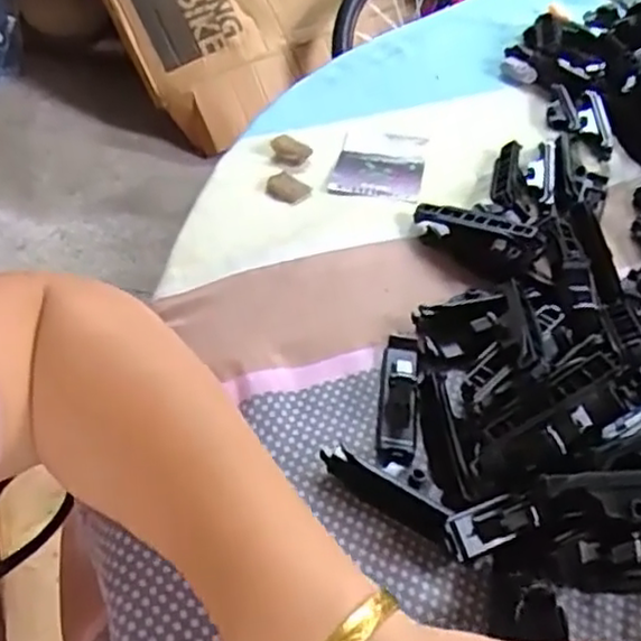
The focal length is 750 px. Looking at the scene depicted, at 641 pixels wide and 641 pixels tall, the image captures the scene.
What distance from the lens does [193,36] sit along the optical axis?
80.11 inches

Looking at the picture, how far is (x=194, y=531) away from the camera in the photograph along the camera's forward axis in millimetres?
283

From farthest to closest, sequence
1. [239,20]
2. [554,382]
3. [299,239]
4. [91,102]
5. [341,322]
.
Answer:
1. [91,102]
2. [239,20]
3. [299,239]
4. [341,322]
5. [554,382]

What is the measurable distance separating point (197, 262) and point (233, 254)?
0.023 m

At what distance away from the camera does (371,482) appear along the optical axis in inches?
13.60

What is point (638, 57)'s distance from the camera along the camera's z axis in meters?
0.599

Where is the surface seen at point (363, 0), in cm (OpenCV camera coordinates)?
(11.7, -86.7, 200.0)

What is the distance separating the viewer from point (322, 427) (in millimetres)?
374

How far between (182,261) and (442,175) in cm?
19.8

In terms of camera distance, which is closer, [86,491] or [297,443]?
[86,491]

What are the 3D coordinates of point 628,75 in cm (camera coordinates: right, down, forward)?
(25.1, -20.0, 60.9)

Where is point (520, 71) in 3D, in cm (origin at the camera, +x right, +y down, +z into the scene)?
(17.6, -21.9, 65.4)

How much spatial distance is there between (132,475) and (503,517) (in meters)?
0.152

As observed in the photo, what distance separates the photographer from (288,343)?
0.402m

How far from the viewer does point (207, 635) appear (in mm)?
301

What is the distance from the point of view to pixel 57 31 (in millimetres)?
2572

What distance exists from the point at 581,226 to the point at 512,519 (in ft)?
0.787

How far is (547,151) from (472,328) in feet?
0.640

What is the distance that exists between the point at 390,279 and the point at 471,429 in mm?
118

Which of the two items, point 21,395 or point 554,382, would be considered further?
point 554,382

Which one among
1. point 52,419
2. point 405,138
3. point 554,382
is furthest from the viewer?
point 405,138

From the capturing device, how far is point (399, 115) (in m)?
0.598

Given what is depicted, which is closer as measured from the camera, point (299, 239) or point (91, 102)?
point (299, 239)
